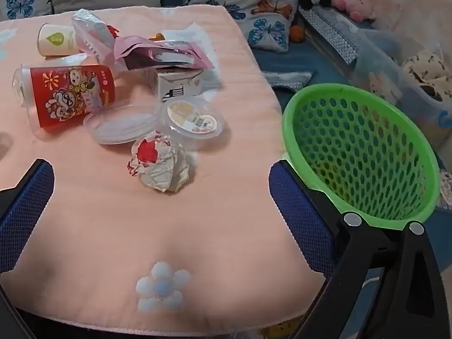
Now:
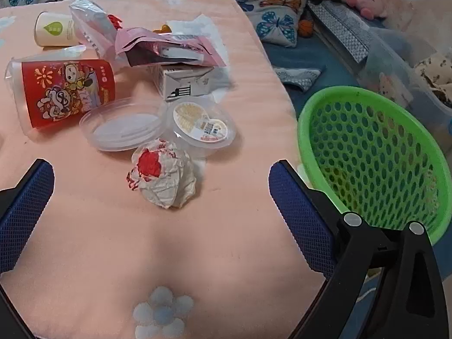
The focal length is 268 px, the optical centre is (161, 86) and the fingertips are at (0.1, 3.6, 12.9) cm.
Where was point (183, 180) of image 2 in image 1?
[178, 165]
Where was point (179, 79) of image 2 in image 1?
[172, 81]
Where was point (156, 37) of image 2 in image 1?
[151, 44]
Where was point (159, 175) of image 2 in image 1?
[156, 160]
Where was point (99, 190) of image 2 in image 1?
[102, 179]
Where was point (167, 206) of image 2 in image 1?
[164, 189]
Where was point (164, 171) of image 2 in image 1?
[160, 157]
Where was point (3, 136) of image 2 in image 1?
[12, 137]
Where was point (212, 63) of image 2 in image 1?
[202, 66]
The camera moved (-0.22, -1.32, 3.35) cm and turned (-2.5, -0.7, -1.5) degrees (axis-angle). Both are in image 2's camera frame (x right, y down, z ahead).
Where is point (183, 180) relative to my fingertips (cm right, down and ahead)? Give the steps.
Same point in image 1: (178, 165)
Lens distortion: small
With the camera's turn undone = (178, 165) rotated by (2.5, 0.7, 1.5) degrees = (179, 153)
Disparity in y = 153 - 180 = -27 px
Pixels from centre = 153 - 86 = 67 px
Depth = (focal length * move down - pixels from centre * move ahead) / disparity = (268 * (-1.32) - 67 * 3.35) / (-27) = (-353.76 - 224.45) / (-27) = -578.21 / (-27) = 21.4 cm
Right of the camera ~ 1.9 cm
Down from the camera ~ 7.8 cm
From the fingertips = (right, down, depth) - fingertips = (1.9, 7.8, 21.4) - (0.1, 3.6, 12.9) = (1.8, 4.2, 8.5) cm
Is that point where the fingertips would close? no
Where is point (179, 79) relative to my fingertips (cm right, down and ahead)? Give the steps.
Same point in image 1: (172, 81)
Lens distortion: small
With the camera's turn undone = (172, 81) rotated by (2.5, 0.7, 1.5) degrees = (176, 70)
Disparity in y = 70 - 79 = -9 px, too small to triangulate
Depth by eye ~ 32.2 cm
Right of the camera = (x - centre x) * depth / focal length = (179 - 161) * 32.2 / 268 = 2.2 cm
Down from the camera = (y - centre y) * depth / focal length = (79 - 86) * 32.2 / 268 = -0.8 cm
From the fingertips = (right, down, depth) - fingertips = (2.2, -0.8, 32.2) - (0.1, 3.6, 12.9) = (2.1, -4.4, 19.3) cm
Is that point where the fingertips would close? no
